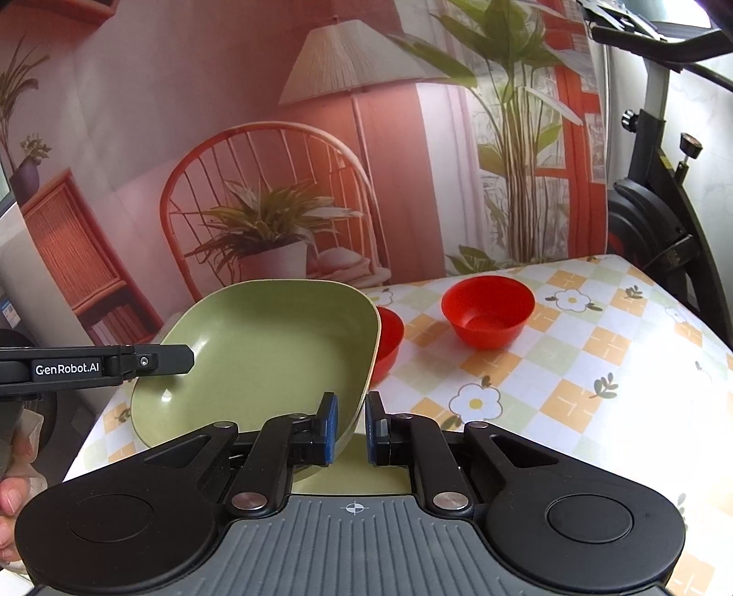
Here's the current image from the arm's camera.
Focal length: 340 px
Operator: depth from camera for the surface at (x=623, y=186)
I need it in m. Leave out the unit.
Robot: 0.566
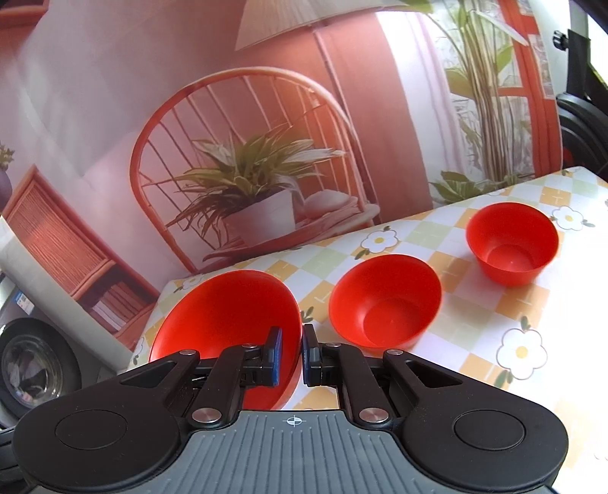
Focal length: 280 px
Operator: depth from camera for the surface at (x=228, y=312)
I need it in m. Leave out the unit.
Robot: 0.197
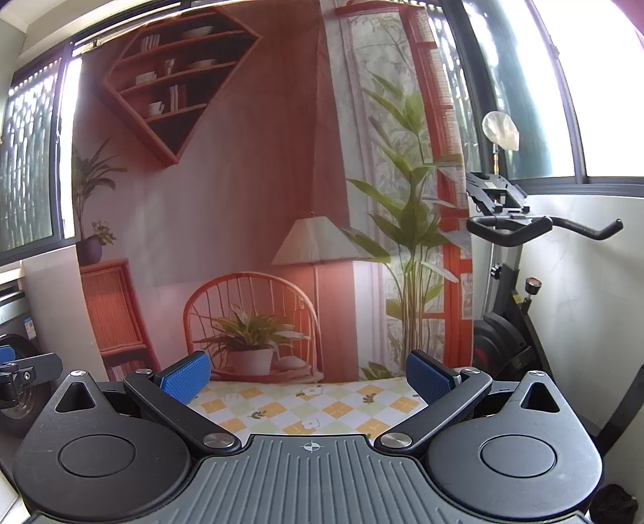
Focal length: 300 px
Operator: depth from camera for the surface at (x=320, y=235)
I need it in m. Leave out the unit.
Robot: 0.824
